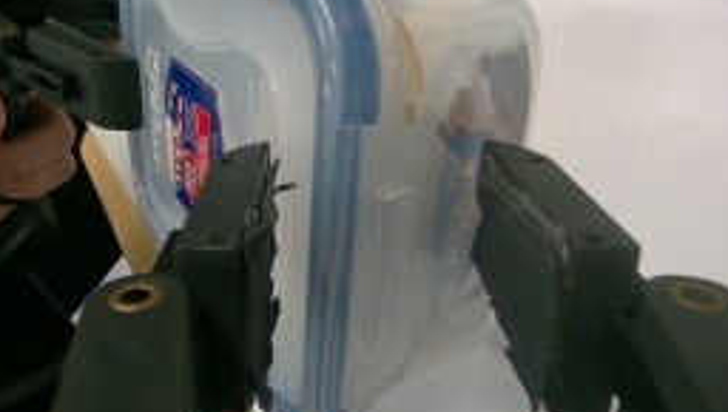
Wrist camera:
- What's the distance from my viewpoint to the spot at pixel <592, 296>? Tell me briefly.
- About 7.4 centimetres.
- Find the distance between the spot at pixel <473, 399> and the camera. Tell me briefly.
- Maybe 18.2 centimetres.
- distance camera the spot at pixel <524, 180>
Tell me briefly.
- Approximately 8.8 centimetres.
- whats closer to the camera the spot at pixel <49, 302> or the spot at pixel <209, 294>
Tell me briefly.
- The spot at pixel <209, 294>, I think.
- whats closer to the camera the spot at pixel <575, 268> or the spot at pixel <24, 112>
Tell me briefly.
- The spot at pixel <575, 268> is nearer.
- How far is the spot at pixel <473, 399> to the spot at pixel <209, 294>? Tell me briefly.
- ~12.9 centimetres
